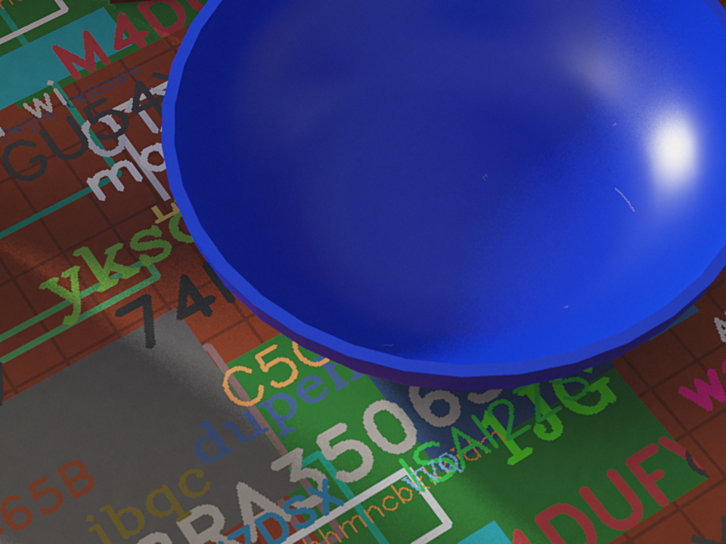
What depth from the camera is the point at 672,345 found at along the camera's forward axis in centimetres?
42.7

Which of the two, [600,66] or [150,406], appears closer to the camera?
[150,406]

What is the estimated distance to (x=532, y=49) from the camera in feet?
1.527

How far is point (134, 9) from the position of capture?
19.17 inches

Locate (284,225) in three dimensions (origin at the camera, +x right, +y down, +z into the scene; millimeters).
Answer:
(-20, -12, 438)

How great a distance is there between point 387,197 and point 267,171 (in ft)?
0.103

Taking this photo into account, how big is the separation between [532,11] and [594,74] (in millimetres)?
24

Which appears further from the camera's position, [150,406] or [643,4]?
[643,4]

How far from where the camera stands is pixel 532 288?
0.431 m

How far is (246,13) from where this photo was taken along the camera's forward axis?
0.446 metres

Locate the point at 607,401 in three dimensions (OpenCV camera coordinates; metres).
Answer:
(0.058, 0.031, 0.419)

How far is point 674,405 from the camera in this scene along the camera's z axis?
418 mm

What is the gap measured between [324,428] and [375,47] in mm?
110

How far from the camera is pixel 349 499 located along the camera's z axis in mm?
406

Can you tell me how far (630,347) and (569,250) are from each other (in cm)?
5.5

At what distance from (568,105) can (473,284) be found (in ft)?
0.200

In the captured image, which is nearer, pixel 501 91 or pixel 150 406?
pixel 150 406

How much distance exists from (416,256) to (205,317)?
55 millimetres

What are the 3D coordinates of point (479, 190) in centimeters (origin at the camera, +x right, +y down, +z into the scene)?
(3.0, -2.1, 44.7)

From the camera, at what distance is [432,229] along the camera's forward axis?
17.37 inches

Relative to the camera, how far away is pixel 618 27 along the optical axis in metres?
0.456
